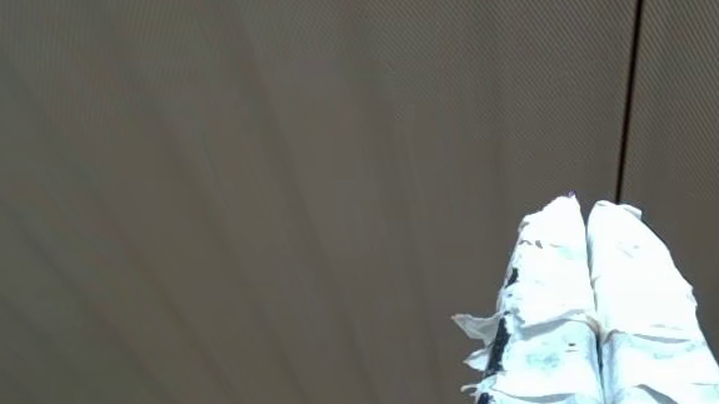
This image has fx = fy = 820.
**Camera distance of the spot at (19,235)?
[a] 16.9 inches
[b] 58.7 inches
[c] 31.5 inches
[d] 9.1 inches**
a

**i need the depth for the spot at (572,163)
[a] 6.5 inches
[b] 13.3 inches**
b

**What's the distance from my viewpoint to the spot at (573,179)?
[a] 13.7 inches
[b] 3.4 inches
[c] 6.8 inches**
a

